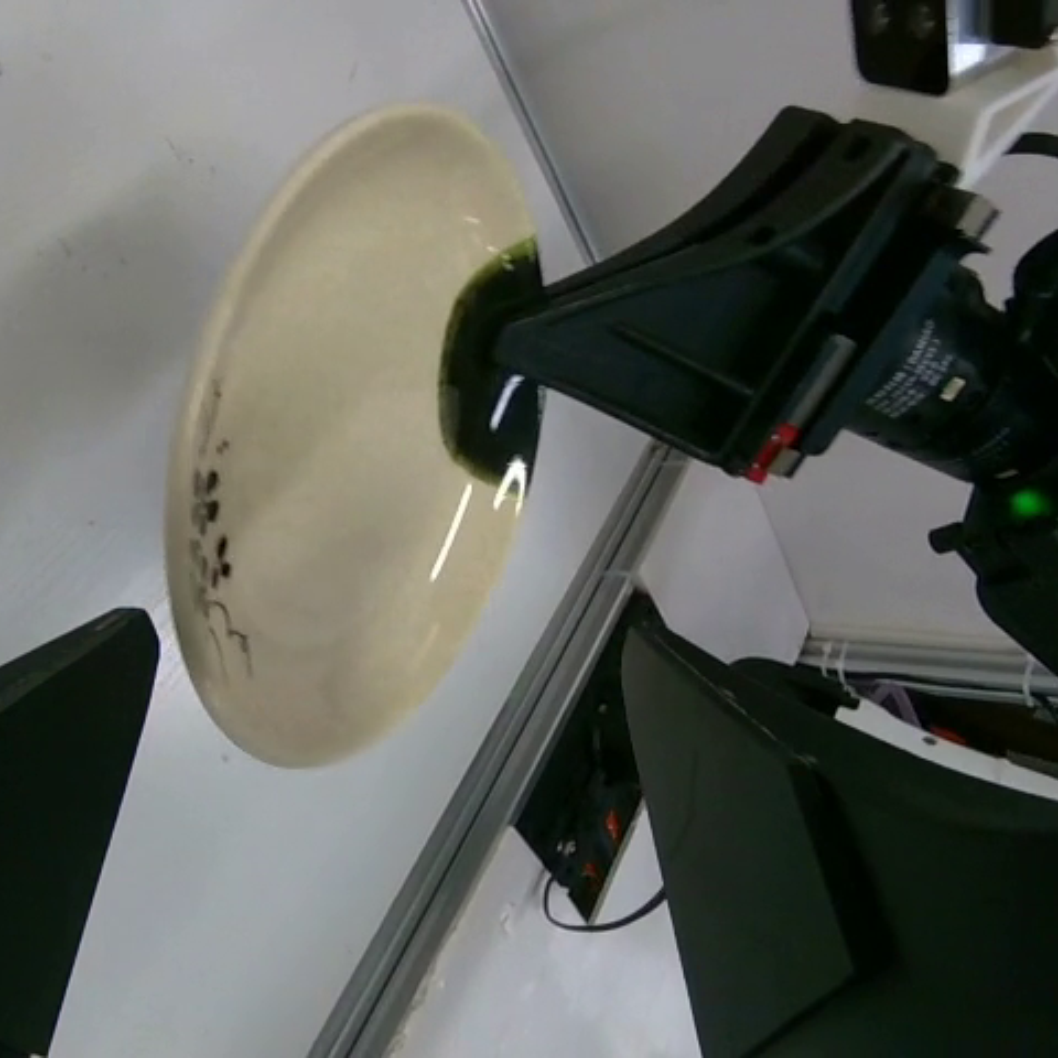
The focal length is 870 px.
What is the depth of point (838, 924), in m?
0.07
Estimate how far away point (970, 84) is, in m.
0.23
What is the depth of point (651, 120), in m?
0.56
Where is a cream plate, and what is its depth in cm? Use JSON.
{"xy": [338, 552], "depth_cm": 21.6}
